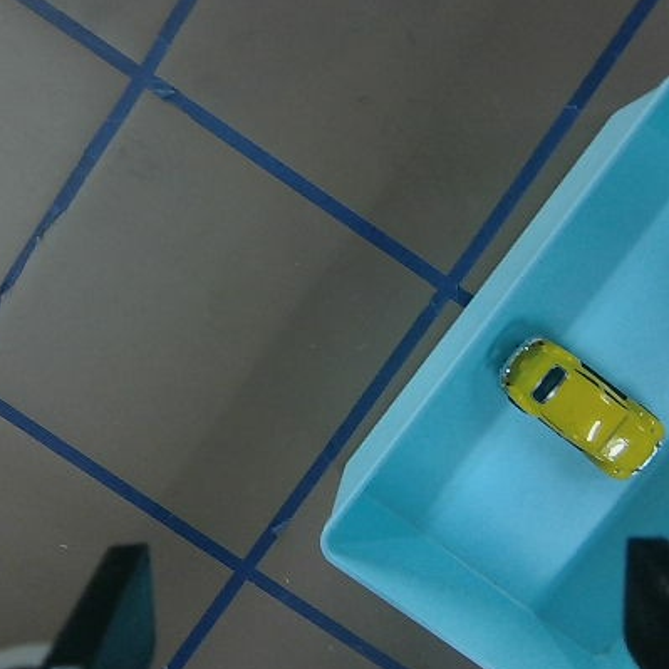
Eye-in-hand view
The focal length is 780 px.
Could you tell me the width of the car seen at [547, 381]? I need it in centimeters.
About 4.5 cm.

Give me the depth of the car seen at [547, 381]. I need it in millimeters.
476 mm from the camera.

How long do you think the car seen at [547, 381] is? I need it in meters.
0.109 m or so.

